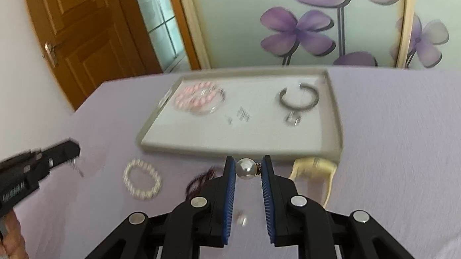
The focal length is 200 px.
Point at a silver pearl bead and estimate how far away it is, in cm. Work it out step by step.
Position in the image: (246, 167)
Edge pixels: (246, 158), (246, 179)
Size in the image = 179 - 158 = 21 px
Physical size ≈ 1.3 cm
Depth = focal length · physical size / size in the image = 200 · 1.3 / 21 = 12.4 cm
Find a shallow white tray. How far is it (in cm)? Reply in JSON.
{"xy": [248, 125], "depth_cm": 31.0}
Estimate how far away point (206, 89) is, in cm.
39.6
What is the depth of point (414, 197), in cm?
16.7
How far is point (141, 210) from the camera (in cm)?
21.8
